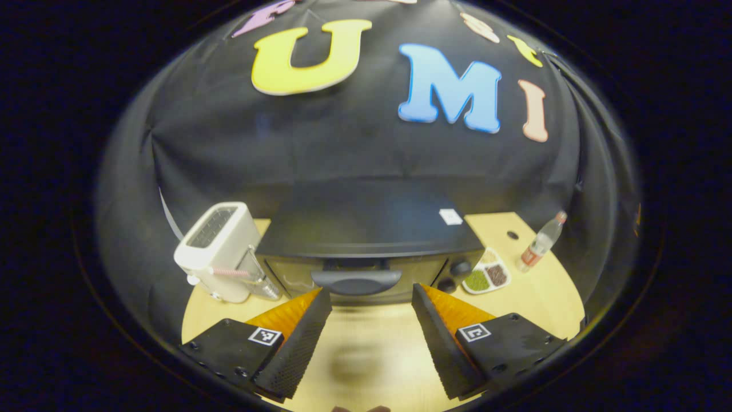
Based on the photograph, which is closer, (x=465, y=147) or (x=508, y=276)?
(x=508, y=276)

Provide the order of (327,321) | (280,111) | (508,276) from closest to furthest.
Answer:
(327,321), (508,276), (280,111)

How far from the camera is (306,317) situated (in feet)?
0.307

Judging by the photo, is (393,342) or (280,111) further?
(280,111)

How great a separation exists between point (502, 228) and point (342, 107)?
555 mm

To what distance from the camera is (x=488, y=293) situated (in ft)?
0.849

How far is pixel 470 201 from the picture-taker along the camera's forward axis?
504 mm

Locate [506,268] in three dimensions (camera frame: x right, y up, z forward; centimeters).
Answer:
(31.8, -15.2, 30.2)

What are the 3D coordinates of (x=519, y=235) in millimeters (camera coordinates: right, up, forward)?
(449, -88, 391)

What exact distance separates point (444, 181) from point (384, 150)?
0.190 m

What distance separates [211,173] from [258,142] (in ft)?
0.754

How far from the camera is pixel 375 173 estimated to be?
440 mm

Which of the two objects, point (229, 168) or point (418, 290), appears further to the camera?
point (229, 168)

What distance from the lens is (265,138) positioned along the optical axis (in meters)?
0.371

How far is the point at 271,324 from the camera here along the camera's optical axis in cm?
7.9

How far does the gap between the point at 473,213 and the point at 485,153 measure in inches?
9.19

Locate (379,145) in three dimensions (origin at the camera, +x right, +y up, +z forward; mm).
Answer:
(30, 165, 397)

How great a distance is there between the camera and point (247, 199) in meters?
0.478

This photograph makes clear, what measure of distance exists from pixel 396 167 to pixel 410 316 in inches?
14.37

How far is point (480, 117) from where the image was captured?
1.113 feet

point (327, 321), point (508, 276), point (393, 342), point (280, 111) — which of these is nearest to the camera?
point (393, 342)

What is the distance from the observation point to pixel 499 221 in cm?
45.5

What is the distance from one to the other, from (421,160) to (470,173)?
158 millimetres
